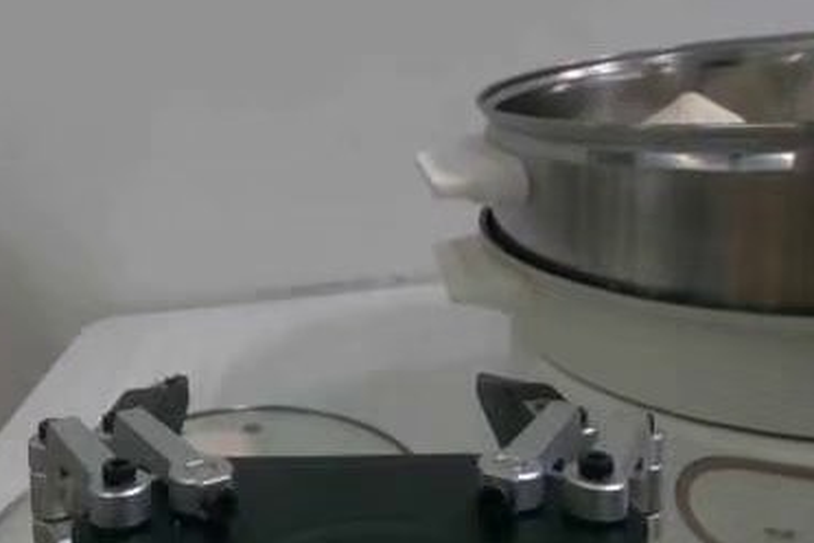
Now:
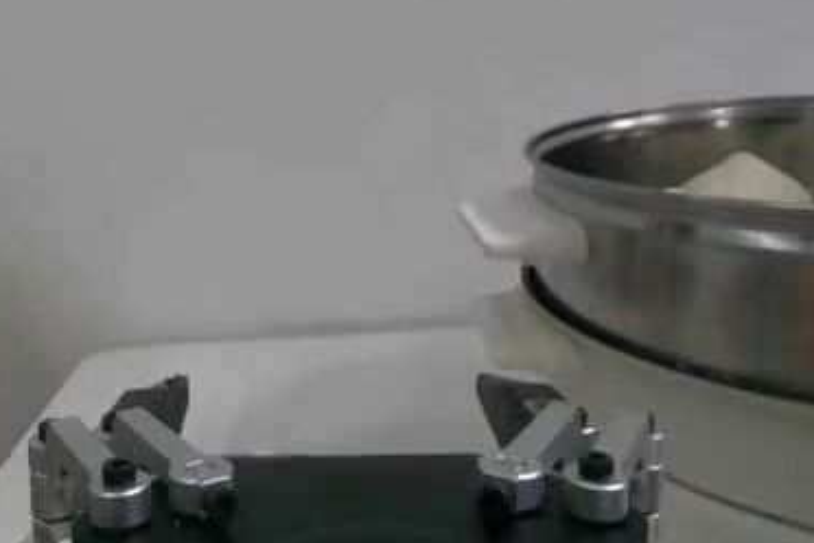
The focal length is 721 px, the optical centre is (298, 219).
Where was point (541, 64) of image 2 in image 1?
[516, 20]
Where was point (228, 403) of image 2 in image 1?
[220, 363]
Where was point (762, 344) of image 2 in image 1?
[693, 260]
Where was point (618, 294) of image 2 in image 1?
[566, 224]
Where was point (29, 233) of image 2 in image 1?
[26, 208]
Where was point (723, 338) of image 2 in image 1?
[658, 257]
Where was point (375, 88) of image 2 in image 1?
[354, 52]
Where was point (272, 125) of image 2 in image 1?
[256, 93]
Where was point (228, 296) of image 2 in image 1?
[221, 262]
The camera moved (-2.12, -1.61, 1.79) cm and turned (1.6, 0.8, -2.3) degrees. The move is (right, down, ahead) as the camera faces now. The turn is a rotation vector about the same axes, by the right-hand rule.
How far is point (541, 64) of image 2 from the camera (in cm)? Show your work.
Same point in image 1: (516, 20)
Lens distortion: small
Corrected for the turn = (516, 20) rotated by (-1.6, -0.8, 2.3) degrees = (511, 51)
Shift in x = 511 − 541 = -30 px
Pixels from centre = 511 − 298 = 213 px
Depth = (focal length × move right − pixels from centre × move ahead) / shift = (721 × (-2.12) − 213 × 1.79) / (-30) = (-1528.52 − 381.27) / (-30) = -1909.79 / (-30) = 63.7 cm
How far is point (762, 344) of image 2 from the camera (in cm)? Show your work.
Same point in image 1: (693, 260)
Lens distortion: small
Corrected for the turn = (693, 260) rotated by (-1.6, -0.8, 2.3) degrees = (679, 295)
Shift in x = 679 − 762 = -83 px
Pixels from centre = 679 − 298 = 381 px
Depth = (focal length × move right − pixels from centre × move ahead) / shift = (721 × (-2.12) − 381 × 1.79) / (-83) = (-1528.52 − 681.99) / (-83) = -2210.51 / (-83) = 26.6 cm
